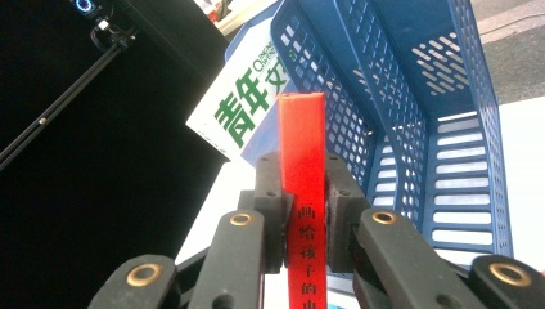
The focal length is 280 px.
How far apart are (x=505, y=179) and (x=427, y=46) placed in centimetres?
18.0

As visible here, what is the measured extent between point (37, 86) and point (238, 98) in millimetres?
1227

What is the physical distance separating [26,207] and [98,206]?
9.86 inches

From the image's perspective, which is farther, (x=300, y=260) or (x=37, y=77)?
(x=37, y=77)

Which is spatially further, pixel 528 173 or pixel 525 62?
pixel 525 62

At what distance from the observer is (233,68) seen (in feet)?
1.111

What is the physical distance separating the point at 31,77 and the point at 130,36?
459 mm

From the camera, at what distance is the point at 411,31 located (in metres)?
0.334

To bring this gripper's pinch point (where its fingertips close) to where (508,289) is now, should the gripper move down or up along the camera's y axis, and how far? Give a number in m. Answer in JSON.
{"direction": "down", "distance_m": 0.018}

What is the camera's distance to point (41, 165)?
111.4cm

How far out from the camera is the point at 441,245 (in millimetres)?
319

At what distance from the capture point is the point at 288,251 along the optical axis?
0.298 ft

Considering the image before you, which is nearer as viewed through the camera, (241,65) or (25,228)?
(241,65)

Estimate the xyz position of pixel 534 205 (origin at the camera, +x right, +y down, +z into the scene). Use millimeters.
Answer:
(271, 52, 287)

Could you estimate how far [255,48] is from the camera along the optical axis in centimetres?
35.5

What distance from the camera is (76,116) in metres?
1.222

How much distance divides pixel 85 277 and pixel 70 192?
0.374 m

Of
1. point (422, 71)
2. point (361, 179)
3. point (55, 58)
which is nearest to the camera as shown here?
point (422, 71)

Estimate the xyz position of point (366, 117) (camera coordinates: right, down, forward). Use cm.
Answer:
(15.7, -6.2, 46.2)

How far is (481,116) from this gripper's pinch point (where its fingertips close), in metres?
0.229

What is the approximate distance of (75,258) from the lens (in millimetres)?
1171

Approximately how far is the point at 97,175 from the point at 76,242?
0.293 metres

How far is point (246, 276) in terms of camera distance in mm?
53

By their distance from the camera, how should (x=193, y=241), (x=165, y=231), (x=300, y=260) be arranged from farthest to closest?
(x=165, y=231)
(x=193, y=241)
(x=300, y=260)

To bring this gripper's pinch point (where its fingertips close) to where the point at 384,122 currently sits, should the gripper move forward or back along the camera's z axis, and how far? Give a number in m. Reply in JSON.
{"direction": "forward", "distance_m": 0.188}

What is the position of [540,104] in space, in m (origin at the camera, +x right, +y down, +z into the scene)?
(0.346, -0.065, 0.359)

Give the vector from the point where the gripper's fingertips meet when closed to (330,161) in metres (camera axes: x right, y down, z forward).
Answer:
(0.015, -0.004, 0.001)
